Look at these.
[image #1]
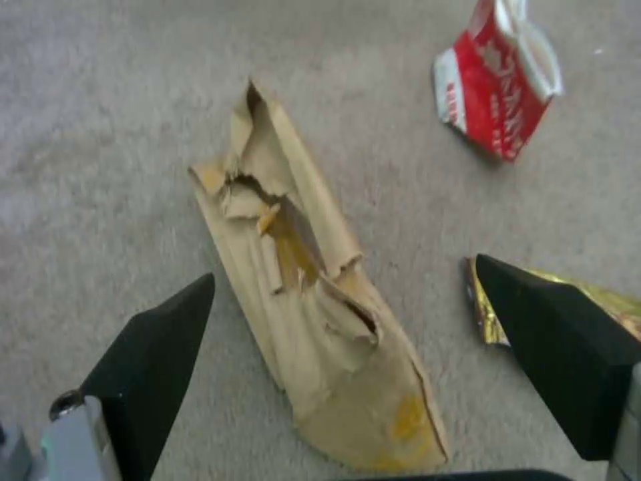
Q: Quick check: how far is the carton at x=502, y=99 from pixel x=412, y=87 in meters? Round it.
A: Approximately 0.08 m.
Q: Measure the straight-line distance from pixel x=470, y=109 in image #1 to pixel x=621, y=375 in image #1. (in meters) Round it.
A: Approximately 0.22 m.
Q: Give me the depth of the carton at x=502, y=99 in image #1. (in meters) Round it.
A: Approximately 0.24 m.
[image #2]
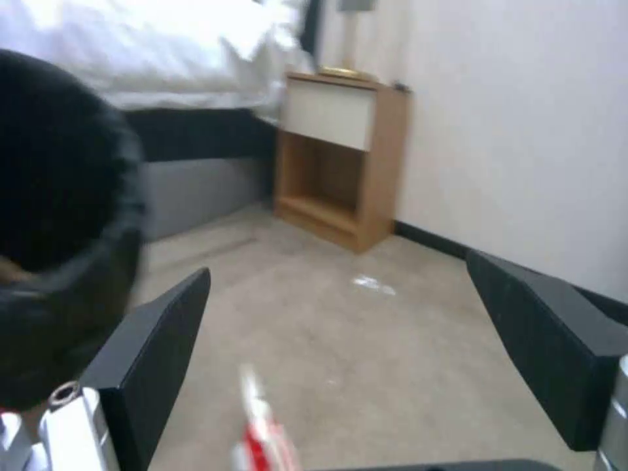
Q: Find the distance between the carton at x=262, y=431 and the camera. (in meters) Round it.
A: Approximately 0.41 m.
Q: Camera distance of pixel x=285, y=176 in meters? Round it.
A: Approximately 1.31 m.
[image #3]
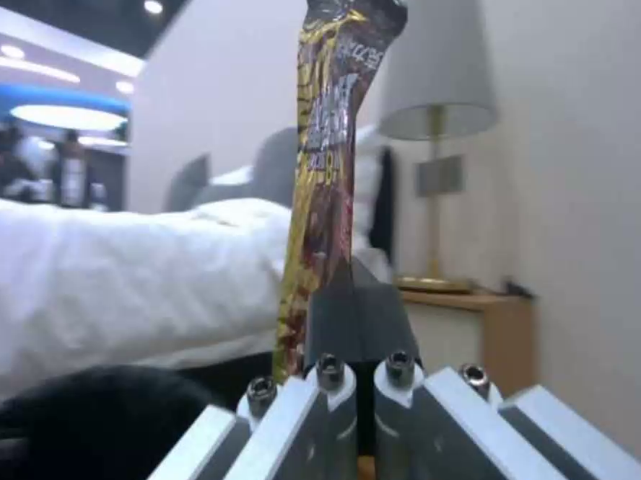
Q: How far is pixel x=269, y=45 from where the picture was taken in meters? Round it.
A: Approximately 2.06 m.
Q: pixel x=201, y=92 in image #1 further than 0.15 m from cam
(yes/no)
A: Yes.
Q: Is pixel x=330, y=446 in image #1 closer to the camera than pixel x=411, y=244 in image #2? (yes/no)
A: Yes.
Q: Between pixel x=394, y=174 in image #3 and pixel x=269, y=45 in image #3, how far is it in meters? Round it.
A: Approximately 1.15 m.
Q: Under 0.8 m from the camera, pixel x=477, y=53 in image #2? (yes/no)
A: No.
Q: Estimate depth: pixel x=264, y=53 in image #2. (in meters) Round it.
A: Approximately 1.03 m.
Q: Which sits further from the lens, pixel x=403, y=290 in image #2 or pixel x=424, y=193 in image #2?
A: Pixel x=424, y=193 in image #2.
